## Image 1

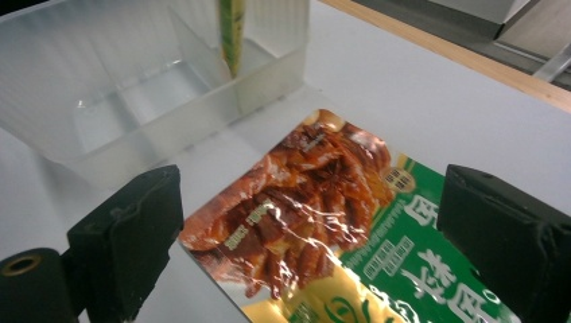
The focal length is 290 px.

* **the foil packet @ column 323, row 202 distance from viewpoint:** 20.3 centimetres
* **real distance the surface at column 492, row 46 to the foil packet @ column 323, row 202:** 159.4 centimetres
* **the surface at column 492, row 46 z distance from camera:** 135.8 centimetres
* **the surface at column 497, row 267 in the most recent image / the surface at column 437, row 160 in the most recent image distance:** 17.9 centimetres
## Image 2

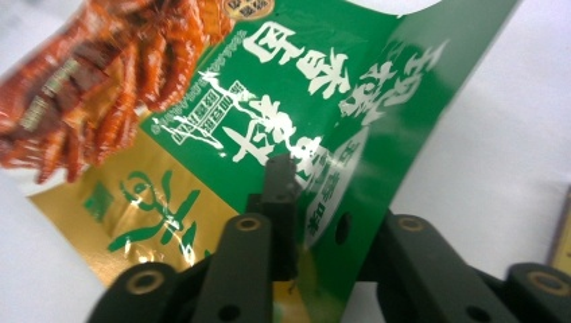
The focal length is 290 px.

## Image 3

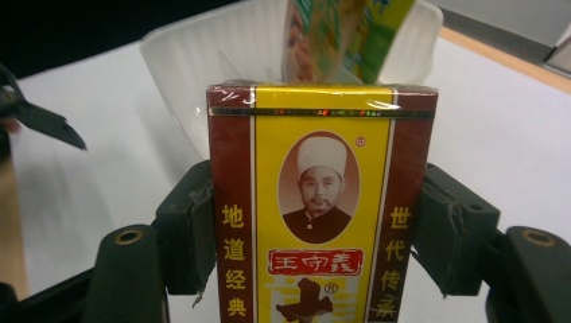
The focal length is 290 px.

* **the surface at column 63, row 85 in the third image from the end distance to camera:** 27.6 centimetres
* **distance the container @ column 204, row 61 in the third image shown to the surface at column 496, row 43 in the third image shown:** 169.3 centimetres
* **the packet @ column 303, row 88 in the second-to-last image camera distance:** 13.5 centimetres
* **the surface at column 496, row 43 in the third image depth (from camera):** 144.7 centimetres
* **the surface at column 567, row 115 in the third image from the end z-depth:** 25.1 centimetres
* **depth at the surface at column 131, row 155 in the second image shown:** 13.4 centimetres
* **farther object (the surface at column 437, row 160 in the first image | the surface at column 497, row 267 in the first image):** the surface at column 437, row 160 in the first image
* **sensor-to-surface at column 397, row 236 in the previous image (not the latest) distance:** 6.6 centimetres
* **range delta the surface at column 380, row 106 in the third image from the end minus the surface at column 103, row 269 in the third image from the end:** 21.2 centimetres
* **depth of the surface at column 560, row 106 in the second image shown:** 11.7 centimetres
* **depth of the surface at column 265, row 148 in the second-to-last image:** 12.8 centimetres
